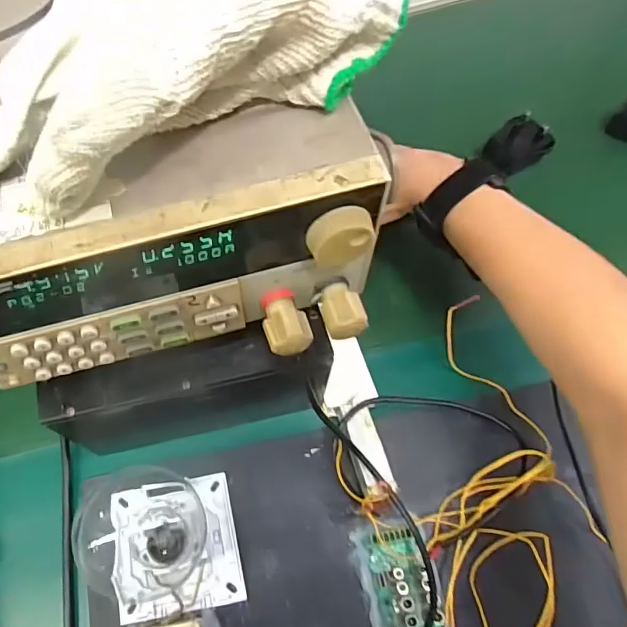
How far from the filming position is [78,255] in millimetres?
191

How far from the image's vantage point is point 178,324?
0.810ft

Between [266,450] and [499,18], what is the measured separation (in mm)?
598

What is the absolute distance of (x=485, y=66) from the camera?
69.4 centimetres

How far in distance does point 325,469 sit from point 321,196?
0.218 meters

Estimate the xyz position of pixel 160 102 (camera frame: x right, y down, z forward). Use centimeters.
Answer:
(-5.6, -7.5, 17.7)

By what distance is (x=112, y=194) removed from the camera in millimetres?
206

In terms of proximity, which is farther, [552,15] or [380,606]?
[552,15]

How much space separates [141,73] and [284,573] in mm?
308

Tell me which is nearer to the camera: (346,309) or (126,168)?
(126,168)

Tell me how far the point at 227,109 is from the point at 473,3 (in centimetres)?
58.4

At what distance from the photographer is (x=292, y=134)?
22.6 cm

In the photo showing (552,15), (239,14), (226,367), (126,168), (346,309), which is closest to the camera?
(239,14)

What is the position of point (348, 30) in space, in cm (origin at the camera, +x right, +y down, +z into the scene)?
(1.1, -11.0, 21.0)

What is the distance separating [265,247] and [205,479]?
183 millimetres

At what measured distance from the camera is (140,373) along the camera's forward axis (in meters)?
0.277

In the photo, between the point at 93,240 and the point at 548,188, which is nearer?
the point at 93,240

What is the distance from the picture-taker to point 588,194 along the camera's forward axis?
60.2 cm

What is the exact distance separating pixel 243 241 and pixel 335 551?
222 millimetres

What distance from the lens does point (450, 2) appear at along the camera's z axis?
0.696 metres

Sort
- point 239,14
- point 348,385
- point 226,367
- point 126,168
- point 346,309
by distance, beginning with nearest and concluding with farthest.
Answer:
point 239,14
point 126,168
point 346,309
point 226,367
point 348,385

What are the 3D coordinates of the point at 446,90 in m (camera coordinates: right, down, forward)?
(0.170, -0.295, 0.732)

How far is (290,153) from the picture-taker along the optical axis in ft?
0.727
